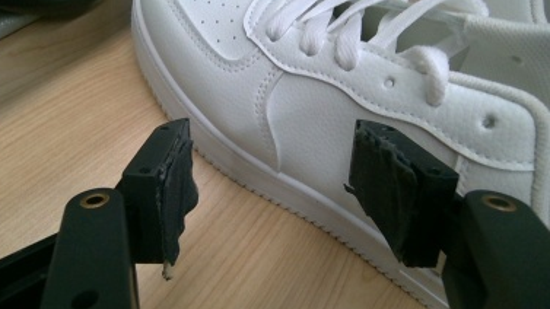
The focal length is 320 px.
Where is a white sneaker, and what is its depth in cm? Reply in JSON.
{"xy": [260, 67], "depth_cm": 13.4}
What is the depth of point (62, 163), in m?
0.158
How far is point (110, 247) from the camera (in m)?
0.056
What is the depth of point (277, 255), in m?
0.160
